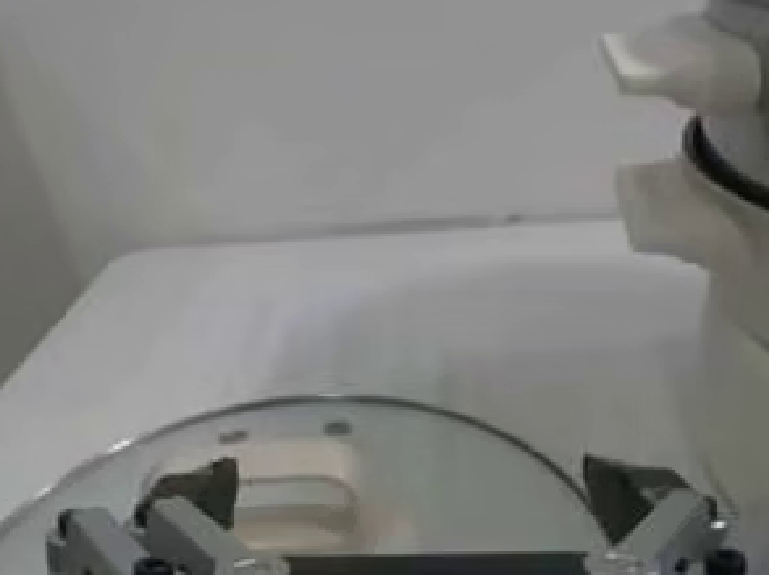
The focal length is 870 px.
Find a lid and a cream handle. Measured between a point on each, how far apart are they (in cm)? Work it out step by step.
Lid: at (468, 479), depth ≈ 39.7 cm
Cream handle: at (683, 61), depth ≈ 29.4 cm
Offset across the image ≈ 17.8 cm
Depth offset = 39.7 - 29.4 = 10.3 cm
Total distance = sqrt(offset across the image^2 + depth offset^2) = sqrt(17.8^2 + 10.3^2) = 20.6 cm
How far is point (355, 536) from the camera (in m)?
0.325
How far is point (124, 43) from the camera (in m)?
0.673
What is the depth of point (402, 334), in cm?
54.4
